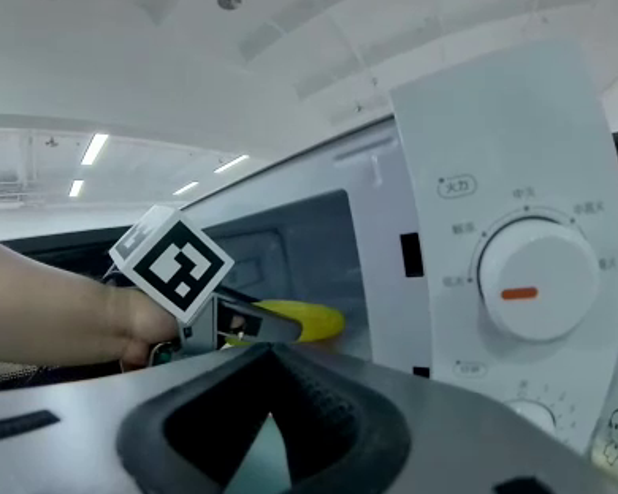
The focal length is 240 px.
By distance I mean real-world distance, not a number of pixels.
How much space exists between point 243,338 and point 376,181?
179 mm

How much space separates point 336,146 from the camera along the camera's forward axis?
13.5 cm

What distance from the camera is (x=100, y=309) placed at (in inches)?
5.98

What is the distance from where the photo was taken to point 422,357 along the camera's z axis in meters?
0.12

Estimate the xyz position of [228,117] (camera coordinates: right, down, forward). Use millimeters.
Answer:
(-992, -1639, 2663)

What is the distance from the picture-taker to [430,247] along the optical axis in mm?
93

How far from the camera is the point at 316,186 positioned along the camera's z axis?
14.8cm

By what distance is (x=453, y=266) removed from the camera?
0.288 ft

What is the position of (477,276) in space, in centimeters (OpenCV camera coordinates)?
(6.3, 1.2, 8.2)

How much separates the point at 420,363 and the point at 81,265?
0.36m

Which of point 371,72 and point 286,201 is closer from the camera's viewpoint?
point 286,201

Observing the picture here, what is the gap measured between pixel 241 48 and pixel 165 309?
12.205 feet

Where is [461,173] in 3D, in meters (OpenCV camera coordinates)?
(0.057, -0.026, 0.080)

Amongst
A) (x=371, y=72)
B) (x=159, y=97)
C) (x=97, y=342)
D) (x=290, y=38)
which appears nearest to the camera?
(x=97, y=342)

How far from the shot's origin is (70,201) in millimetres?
4096

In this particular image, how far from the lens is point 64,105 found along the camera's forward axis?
42.65 inches

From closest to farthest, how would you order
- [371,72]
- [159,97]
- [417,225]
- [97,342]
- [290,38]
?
[417,225], [97,342], [159,97], [290,38], [371,72]

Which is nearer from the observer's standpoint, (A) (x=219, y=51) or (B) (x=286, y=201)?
(B) (x=286, y=201)

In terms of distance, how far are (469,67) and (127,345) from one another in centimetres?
28.6

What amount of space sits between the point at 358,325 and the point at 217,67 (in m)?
3.50

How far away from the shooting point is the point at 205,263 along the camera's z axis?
0.594ft

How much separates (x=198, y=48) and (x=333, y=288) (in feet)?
11.10

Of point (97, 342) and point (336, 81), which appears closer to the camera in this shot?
point (97, 342)
